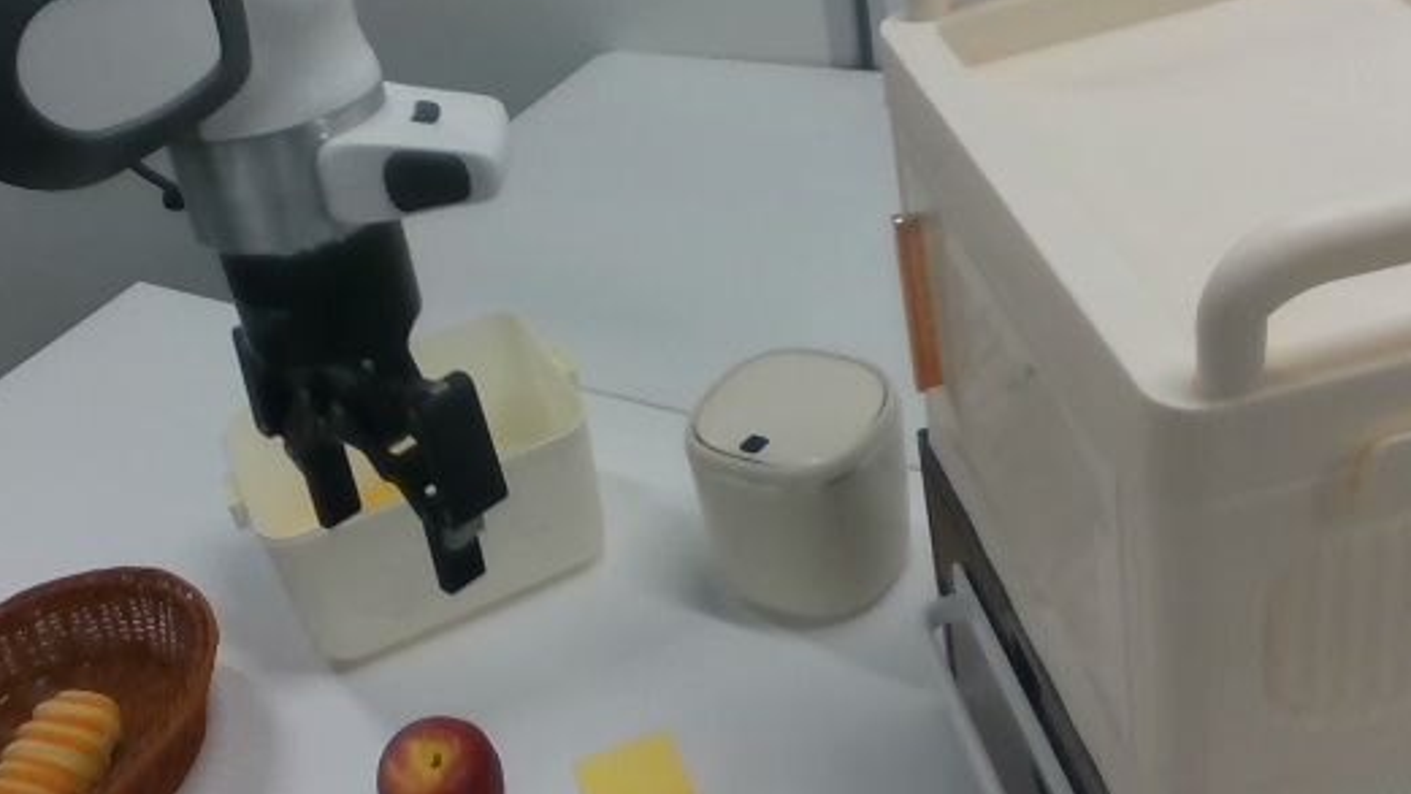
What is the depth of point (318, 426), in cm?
73.1
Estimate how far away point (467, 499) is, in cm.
66.3
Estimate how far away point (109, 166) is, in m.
0.560
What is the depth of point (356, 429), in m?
0.677
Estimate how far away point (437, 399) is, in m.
0.645
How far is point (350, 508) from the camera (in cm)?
77.2
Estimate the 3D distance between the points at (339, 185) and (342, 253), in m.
0.036
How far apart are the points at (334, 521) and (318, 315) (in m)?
0.156
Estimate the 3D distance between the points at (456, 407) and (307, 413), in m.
0.086
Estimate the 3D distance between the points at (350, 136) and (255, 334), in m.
0.098
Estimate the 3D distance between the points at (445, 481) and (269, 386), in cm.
13.0
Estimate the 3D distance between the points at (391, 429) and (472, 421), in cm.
4.0
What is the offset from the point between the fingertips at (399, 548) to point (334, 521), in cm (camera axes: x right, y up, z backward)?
-3.3, 1.0, -2.7
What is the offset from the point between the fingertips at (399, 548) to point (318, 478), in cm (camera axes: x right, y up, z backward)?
-3.9, 3.1, -1.5
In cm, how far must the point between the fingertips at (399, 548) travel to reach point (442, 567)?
5.3
